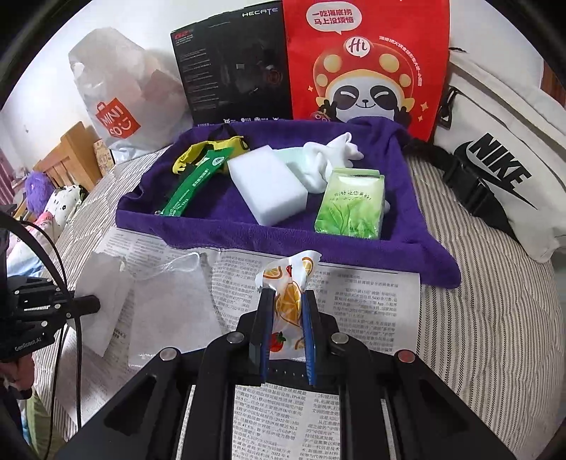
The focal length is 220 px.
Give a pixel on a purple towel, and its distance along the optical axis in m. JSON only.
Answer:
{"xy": [219, 226], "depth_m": 0.174}

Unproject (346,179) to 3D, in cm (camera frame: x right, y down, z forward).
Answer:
(5.4, -5.6, 19.1)

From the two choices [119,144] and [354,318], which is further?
[119,144]

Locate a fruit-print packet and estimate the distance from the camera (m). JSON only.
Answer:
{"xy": [288, 283], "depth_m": 0.126}

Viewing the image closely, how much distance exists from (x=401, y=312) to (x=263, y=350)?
0.400ft

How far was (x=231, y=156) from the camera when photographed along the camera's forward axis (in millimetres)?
254

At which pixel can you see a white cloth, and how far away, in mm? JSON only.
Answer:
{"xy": [329, 154], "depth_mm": 212}

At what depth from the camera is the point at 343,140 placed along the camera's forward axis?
228 millimetres

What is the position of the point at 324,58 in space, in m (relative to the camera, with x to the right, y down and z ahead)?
(0.051, -0.253, 0.222)

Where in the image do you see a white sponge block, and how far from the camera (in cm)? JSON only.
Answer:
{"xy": [266, 189], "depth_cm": 19.3}

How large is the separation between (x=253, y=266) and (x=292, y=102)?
0.888 feet

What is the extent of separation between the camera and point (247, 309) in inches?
6.40

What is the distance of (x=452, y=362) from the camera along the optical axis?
11.5 cm

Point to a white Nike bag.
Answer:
(495, 166)

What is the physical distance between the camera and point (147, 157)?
360 mm

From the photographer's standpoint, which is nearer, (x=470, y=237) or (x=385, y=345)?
(x=385, y=345)

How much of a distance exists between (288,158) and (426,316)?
227mm

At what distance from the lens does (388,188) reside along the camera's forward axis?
0.722 ft

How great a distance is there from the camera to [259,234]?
0.547 ft

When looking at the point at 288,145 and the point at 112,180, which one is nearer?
the point at 288,145

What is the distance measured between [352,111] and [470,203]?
0.685 ft

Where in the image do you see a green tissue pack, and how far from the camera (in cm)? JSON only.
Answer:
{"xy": [352, 203], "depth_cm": 17.6}

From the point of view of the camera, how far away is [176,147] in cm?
29.0
